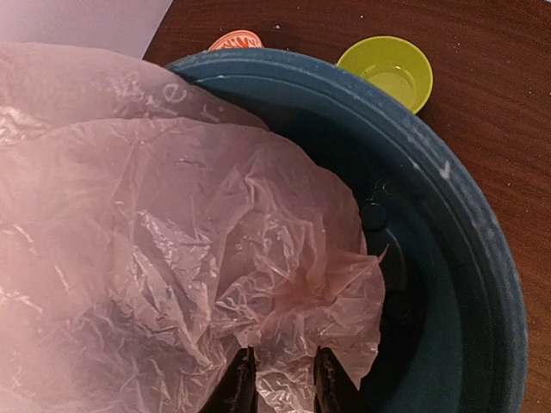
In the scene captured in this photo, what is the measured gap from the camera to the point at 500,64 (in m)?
0.263

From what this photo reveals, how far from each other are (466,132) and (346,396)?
0.329 metres

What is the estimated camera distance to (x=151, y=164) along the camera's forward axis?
10.4 cm

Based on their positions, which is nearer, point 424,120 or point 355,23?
point 424,120

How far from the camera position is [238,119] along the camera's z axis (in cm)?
12.2

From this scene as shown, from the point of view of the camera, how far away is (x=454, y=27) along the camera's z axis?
0.955 ft

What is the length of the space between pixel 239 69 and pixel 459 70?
32.7 cm

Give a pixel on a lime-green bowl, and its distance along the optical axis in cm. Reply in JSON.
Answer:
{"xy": [387, 69], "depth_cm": 31.8}

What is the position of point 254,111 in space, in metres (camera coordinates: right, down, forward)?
(-0.011, -0.041, 0.124)

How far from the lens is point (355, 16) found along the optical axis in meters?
0.356

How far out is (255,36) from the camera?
36.5 centimetres

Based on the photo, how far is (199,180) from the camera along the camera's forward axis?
0.107 metres

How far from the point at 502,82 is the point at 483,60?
0.121 ft

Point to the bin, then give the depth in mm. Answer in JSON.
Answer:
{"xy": [465, 224], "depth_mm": 62}

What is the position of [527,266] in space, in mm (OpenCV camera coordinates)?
(278, 69, 241)

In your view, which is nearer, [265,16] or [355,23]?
[355,23]

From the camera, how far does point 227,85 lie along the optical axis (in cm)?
11.0

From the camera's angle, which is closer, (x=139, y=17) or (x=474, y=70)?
(x=474, y=70)

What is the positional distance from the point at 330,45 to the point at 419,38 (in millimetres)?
128
